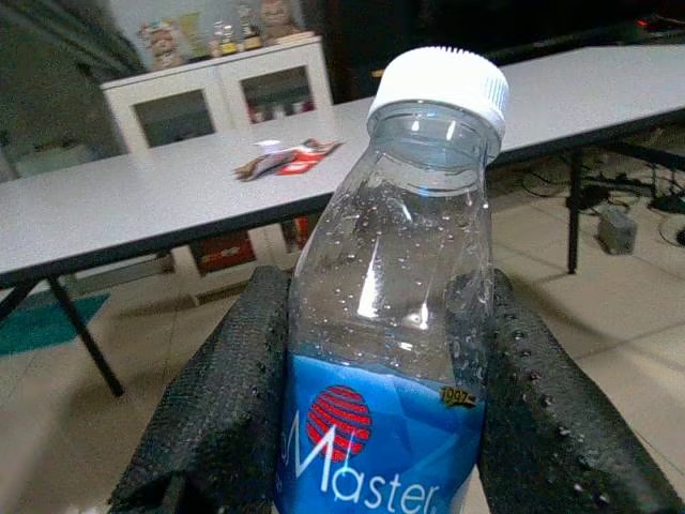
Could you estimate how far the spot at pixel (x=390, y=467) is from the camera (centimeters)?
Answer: Around 6.6cm.
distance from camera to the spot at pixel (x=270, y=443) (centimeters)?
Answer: 6.8cm, roughly.
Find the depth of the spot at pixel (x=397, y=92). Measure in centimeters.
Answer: Depth: 8.0cm.
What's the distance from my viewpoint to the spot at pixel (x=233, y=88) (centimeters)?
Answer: Around 137.0cm.
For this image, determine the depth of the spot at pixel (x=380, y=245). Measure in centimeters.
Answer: 7.8cm.
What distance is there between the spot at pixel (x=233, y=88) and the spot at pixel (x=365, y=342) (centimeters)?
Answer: The distance is about 144.9cm.
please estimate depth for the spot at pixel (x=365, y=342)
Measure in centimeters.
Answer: 7.0cm from the camera.
